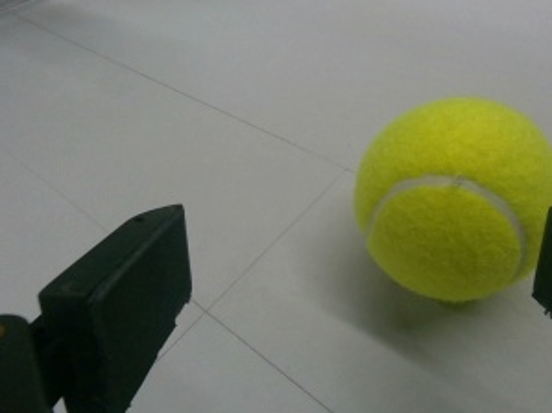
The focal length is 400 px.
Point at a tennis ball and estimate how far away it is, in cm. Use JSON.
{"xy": [458, 187], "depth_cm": 11.0}
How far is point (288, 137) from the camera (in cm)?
21.7
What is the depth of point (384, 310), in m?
0.148
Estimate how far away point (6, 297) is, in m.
0.162
